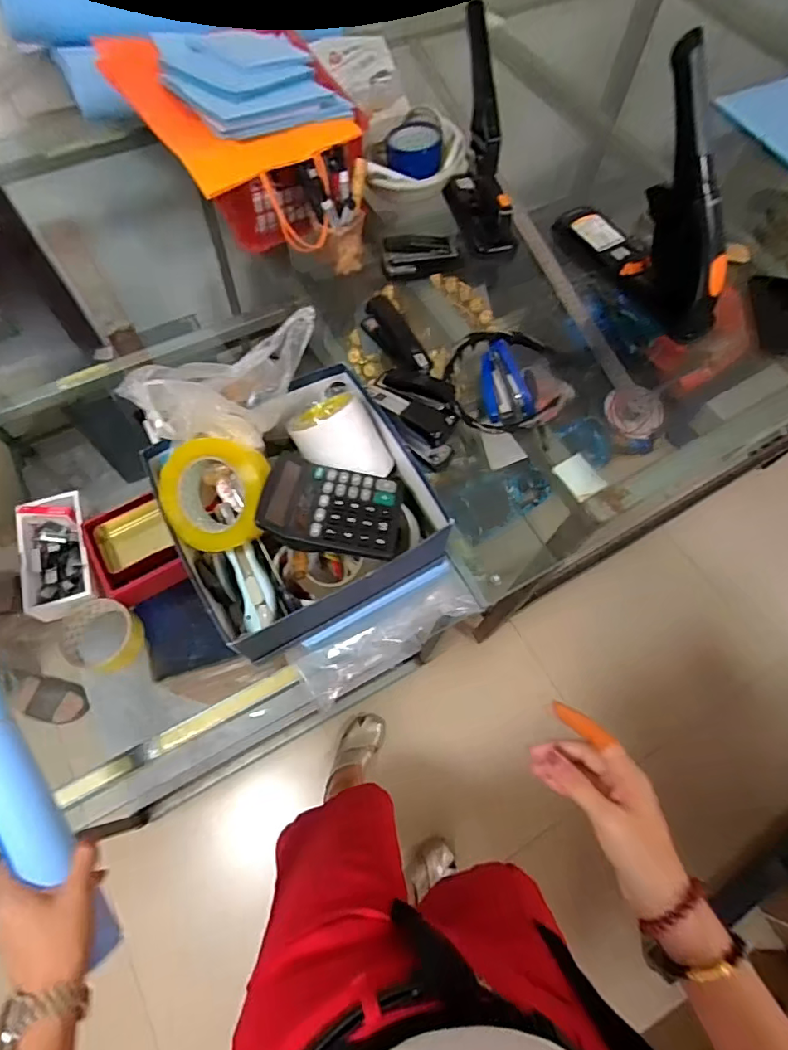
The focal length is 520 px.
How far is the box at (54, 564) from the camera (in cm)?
67.8
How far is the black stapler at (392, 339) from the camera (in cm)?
76.5
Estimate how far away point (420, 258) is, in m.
0.834
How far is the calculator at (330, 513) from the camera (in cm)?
55.9
